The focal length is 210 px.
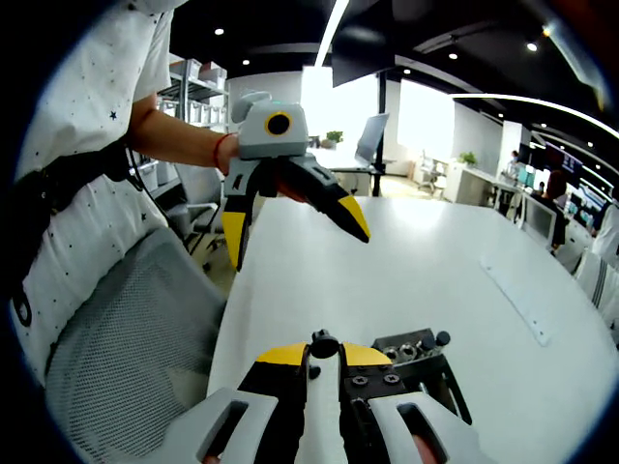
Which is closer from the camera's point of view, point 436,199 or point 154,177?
point 154,177

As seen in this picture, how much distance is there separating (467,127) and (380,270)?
5901mm

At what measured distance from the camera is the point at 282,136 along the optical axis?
0.631 feet

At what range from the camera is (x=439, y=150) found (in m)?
4.00

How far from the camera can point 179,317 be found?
230 mm

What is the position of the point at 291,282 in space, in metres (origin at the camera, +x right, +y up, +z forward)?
(-0.050, -0.062, 0.363)

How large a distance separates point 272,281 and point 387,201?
57.9cm

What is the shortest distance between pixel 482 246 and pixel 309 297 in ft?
1.79

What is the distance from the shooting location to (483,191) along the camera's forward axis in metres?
3.08

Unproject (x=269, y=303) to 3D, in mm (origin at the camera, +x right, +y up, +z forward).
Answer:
(-81, -89, 320)

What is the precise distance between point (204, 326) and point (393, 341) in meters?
0.27

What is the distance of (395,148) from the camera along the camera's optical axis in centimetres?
404.7

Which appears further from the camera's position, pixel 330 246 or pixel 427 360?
pixel 330 246

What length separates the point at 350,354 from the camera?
9.2cm

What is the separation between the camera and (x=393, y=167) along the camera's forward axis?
4.33m

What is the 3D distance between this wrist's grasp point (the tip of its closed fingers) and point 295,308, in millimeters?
195

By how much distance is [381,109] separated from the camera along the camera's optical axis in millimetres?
768

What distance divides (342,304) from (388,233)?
28.8cm

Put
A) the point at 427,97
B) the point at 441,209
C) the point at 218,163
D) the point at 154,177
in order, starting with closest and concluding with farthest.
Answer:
the point at 218,163, the point at 441,209, the point at 154,177, the point at 427,97

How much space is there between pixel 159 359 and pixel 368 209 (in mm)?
678

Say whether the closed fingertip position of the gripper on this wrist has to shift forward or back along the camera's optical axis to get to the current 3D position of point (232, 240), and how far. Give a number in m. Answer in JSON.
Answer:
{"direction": "forward", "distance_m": 0.040}

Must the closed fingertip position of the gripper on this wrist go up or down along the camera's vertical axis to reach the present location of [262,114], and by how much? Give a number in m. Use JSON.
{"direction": "up", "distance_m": 0.194}

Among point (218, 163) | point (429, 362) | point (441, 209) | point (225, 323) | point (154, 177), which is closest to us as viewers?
point (429, 362)

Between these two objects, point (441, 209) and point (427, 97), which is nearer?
point (441, 209)

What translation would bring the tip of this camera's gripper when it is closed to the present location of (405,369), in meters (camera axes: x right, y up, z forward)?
(0.089, -0.070, 0.055)

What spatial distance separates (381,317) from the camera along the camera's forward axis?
29.8 cm

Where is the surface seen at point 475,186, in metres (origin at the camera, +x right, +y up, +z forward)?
(3.018, 1.203, 3.014)
